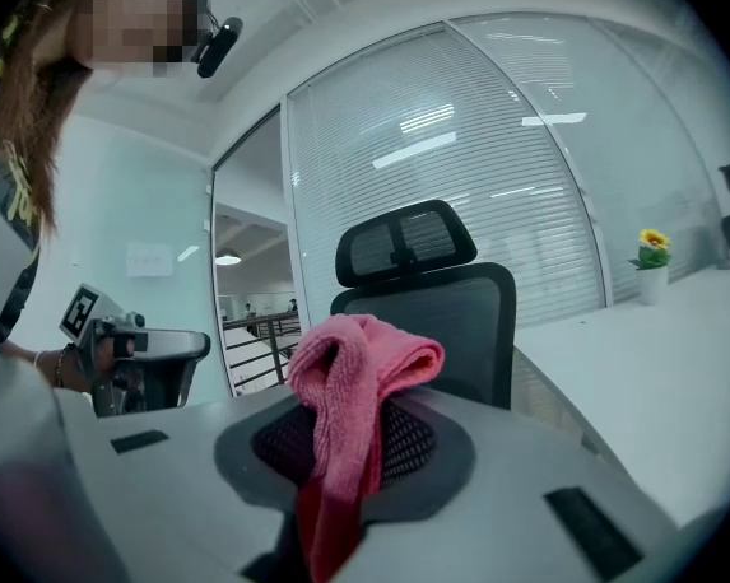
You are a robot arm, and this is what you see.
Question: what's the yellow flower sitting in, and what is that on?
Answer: The yellow flower is in a small white pot, which is on the white table at the right.

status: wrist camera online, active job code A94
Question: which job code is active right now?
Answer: The active job code is A94.

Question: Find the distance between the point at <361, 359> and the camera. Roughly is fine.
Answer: 7 centimetres.

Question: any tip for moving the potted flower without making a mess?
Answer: Grip it by the white pot rather than the flower or leaves, and keep it upright.

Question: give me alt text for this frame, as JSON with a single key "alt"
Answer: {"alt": "Fisheye view of a pink cloth in front of a black mesh office chair, with a person at the left holding a handheld device and glass walls with blinds behind"}

